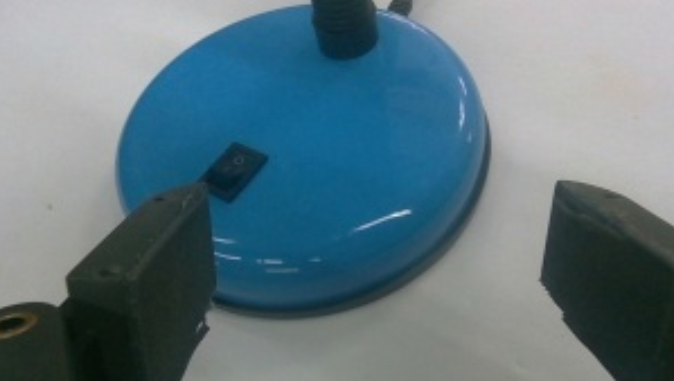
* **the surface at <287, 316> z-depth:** 6.2 in
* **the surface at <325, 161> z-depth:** 6.5 in
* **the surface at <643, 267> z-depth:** 3.0 in
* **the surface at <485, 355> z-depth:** 5.6 in
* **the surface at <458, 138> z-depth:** 6.5 in
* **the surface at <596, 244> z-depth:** 3.4 in
